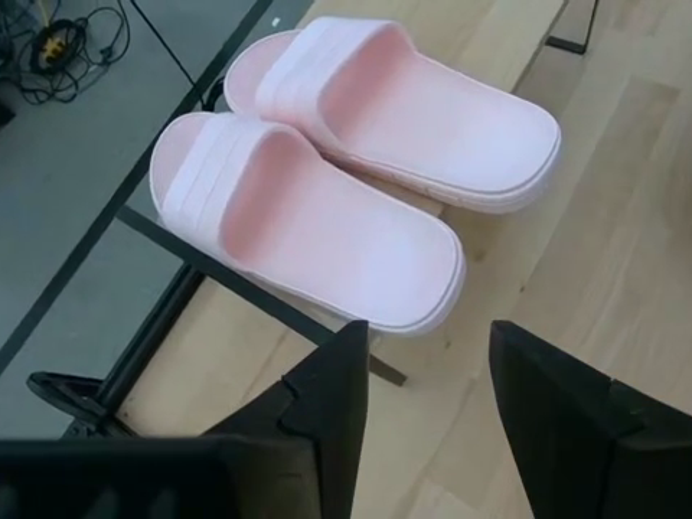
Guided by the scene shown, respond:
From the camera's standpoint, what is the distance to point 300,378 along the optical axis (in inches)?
3.00

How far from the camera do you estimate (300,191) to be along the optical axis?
0.30 m

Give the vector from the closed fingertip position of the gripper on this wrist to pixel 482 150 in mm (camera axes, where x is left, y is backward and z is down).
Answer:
(-62, -168, -86)

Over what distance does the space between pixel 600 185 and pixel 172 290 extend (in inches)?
17.44

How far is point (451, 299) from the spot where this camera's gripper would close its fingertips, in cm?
16.4

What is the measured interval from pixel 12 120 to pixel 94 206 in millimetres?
693

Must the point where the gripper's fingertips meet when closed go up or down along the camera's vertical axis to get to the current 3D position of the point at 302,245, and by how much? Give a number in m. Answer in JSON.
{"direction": "up", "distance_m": 0.029}

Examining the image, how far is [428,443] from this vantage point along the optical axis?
1.288 ft

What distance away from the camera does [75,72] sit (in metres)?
2.10

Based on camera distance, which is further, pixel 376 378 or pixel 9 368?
pixel 9 368

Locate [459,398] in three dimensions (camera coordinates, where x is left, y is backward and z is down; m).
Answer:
(-0.099, -0.398, 0.121)

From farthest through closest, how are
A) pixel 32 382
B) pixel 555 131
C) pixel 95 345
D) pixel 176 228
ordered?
1. pixel 95 345
2. pixel 32 382
3. pixel 176 228
4. pixel 555 131

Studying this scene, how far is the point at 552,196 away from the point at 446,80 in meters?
0.20

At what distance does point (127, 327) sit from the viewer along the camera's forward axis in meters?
1.59

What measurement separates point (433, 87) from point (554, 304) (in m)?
0.23

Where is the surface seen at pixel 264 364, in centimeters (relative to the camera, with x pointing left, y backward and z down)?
(7.7, -45.6, 10.0)

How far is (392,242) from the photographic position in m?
0.28

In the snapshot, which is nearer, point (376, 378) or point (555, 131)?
point (555, 131)

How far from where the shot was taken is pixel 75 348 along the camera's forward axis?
1624 millimetres

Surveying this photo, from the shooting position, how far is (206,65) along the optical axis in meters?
1.90

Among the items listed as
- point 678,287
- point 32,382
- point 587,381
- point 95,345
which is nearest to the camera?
point 587,381

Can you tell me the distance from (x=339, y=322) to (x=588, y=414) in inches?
8.82

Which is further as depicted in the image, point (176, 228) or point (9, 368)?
point (9, 368)

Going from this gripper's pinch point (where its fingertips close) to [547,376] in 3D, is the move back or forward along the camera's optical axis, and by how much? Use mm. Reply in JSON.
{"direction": "back", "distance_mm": 34}

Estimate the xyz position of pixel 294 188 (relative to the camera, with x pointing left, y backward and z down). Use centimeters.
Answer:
(3.2, -30.1, -4.5)

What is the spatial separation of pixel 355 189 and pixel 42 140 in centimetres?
216.0

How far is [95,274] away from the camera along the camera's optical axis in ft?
5.58
